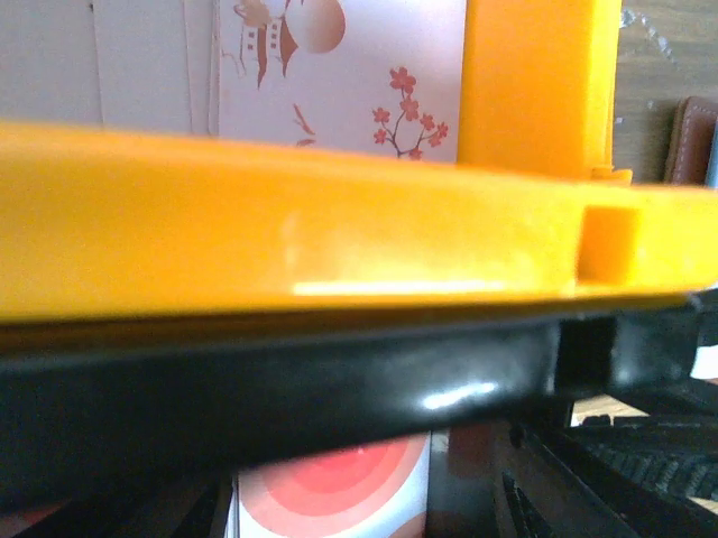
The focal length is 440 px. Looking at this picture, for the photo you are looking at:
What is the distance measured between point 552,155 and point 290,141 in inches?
2.21

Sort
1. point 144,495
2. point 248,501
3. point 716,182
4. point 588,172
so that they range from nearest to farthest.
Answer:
1. point 144,495
2. point 588,172
3. point 248,501
4. point 716,182

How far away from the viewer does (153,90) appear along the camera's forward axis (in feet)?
0.298

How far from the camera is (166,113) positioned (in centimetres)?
9.3

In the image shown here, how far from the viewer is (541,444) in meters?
0.071

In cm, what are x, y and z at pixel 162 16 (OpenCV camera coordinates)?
(-4.0, -5.2, 8.9)

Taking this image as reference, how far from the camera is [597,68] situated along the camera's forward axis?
0.256 feet

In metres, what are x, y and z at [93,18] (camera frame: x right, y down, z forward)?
(-0.052, -0.050, 0.085)

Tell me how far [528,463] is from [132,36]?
0.365 feet

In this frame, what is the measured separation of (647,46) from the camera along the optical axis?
14.1 cm

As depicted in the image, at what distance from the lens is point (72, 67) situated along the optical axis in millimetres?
86

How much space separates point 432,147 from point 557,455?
7.7 cm

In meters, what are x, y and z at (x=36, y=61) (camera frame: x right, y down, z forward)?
(-0.061, -0.041, 0.083)

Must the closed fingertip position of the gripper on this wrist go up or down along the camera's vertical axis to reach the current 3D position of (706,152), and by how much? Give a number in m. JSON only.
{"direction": "up", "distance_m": 0.076}

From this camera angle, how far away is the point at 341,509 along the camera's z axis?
117 mm

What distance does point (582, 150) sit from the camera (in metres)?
0.081

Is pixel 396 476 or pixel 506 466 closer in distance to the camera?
pixel 506 466

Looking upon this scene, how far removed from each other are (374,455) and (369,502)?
0.014 meters

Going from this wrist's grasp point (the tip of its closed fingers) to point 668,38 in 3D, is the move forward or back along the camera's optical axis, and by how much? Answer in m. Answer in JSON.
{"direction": "forward", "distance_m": 0.049}

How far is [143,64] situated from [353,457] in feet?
0.344

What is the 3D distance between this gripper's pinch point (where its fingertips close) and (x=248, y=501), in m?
0.036

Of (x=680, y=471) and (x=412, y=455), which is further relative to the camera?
(x=412, y=455)

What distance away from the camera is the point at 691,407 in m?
0.109

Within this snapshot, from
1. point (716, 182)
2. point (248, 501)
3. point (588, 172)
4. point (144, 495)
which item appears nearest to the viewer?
point (144, 495)

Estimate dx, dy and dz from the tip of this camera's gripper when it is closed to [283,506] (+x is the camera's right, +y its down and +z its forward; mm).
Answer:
(-19, 24, 14)

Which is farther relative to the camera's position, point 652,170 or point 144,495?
point 652,170
